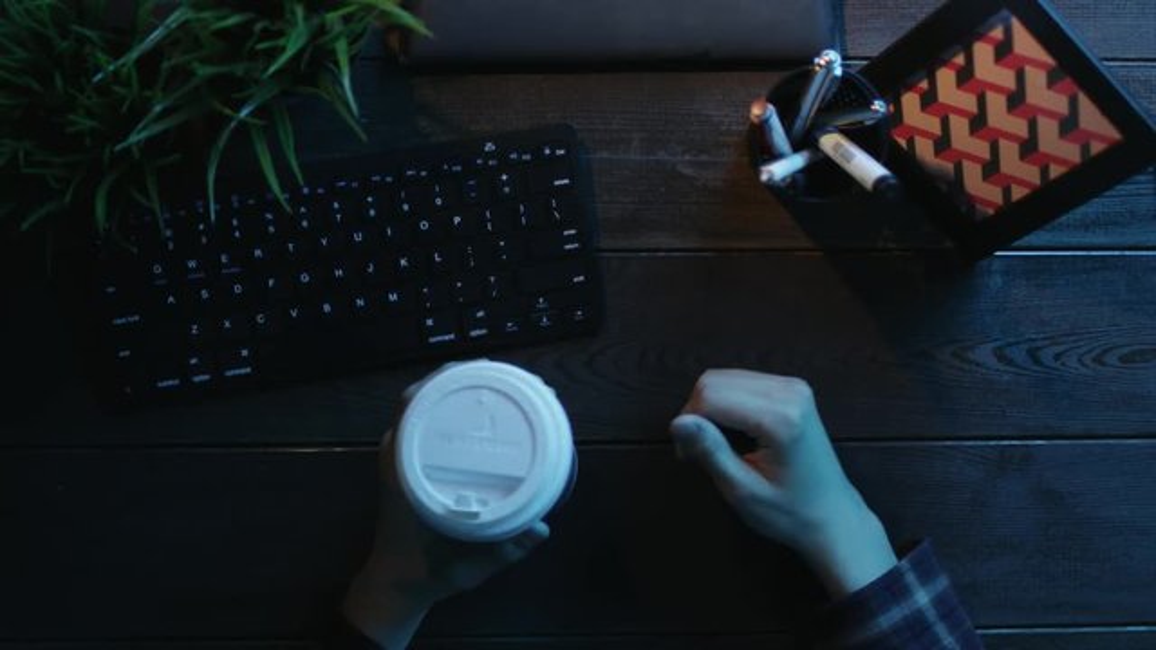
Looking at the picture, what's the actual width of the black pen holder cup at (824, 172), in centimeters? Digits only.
7.7
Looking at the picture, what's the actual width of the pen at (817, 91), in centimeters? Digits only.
1.3
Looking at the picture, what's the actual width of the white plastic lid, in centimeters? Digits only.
8.9
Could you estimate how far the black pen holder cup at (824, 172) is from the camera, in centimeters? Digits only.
82.9
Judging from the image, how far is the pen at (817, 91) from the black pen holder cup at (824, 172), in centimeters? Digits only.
5.3
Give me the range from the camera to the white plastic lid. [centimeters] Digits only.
74.3
